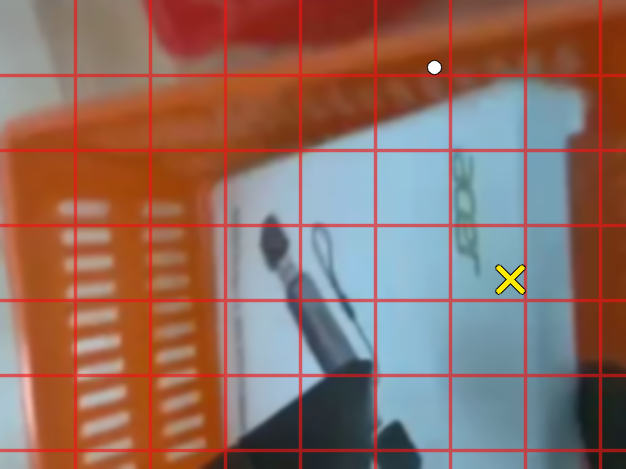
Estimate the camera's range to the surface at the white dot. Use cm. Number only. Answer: 13.1
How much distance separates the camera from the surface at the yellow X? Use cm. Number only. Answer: 9.9
